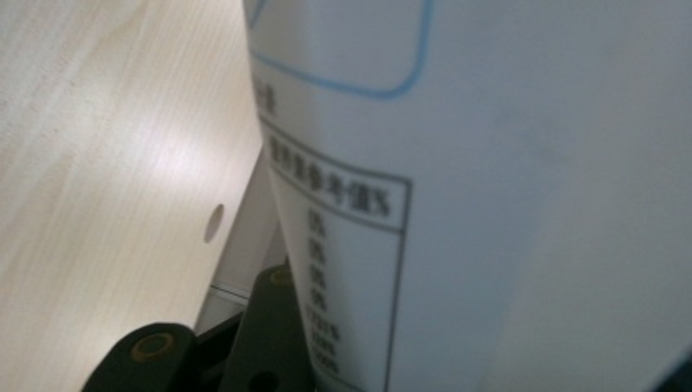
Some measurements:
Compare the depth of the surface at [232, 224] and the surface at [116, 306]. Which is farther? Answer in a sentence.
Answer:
As for the surface at [232, 224] and the surface at [116, 306], the farther away is the surface at [232, 224].
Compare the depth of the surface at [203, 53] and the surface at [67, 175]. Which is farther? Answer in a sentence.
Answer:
As for the surface at [203, 53] and the surface at [67, 175], the farther away is the surface at [203, 53].
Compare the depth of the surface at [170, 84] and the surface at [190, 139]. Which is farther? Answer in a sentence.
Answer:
As for the surface at [170, 84] and the surface at [190, 139], the farther away is the surface at [190, 139].
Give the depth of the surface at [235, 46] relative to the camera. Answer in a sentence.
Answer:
The distance from the camera to the surface at [235, 46] is 0.314 meters.
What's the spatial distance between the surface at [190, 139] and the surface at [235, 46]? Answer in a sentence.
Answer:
The straight-line distance between the surface at [190, 139] and the surface at [235, 46] is 0.098 meters.
